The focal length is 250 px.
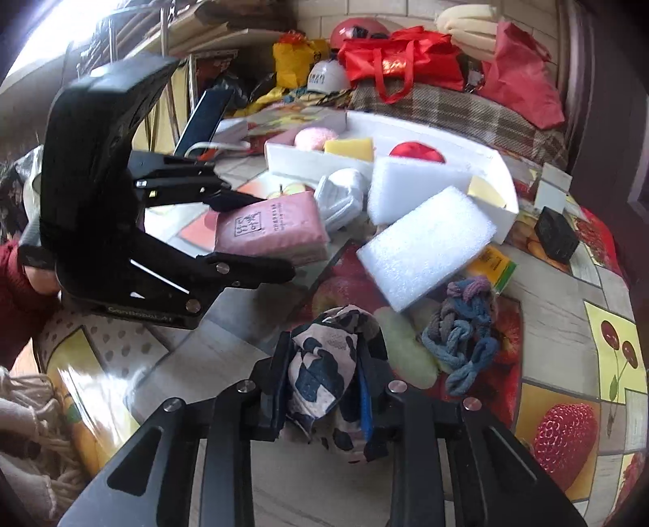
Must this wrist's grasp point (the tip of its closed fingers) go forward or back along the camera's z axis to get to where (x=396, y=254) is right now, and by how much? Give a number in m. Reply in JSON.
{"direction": "forward", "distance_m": 0.023}

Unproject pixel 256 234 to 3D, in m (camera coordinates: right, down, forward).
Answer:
(-0.038, -0.023, 0.142)

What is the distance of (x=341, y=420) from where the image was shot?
0.079 m

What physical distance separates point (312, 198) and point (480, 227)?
0.108 m

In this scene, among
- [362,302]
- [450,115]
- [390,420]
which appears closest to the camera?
[390,420]

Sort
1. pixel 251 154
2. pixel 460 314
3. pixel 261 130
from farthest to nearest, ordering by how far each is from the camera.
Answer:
pixel 261 130 → pixel 251 154 → pixel 460 314

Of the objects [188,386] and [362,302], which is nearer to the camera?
[188,386]

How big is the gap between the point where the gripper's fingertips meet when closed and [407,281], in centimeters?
6.1

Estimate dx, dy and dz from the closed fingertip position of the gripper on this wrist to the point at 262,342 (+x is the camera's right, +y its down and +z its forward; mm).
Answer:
(-35, 3, 9)

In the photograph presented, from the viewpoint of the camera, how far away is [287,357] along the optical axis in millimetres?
96

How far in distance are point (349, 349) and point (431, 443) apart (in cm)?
5.1

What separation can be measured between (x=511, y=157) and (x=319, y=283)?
0.588m

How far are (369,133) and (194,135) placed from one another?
0.314 metres

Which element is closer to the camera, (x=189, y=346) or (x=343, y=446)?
(x=343, y=446)

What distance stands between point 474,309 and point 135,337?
0.213 m

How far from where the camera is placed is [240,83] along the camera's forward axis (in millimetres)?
818

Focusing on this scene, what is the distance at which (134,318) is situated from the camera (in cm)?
8.6

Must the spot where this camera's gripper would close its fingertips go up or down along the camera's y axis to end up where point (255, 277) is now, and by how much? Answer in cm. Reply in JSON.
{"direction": "up", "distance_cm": 3.5}

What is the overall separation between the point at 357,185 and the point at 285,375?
17.5 cm

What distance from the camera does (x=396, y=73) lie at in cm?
52.9

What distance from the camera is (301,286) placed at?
0.168 m

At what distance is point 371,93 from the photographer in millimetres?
642

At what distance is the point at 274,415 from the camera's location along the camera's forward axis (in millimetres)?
69

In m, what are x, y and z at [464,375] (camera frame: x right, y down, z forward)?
(0.074, 0.052, 0.108)

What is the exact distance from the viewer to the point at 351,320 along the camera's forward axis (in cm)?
11.0

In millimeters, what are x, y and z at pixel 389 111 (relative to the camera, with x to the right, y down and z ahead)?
(216, -521, 653)

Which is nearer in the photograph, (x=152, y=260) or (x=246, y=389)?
(x=246, y=389)
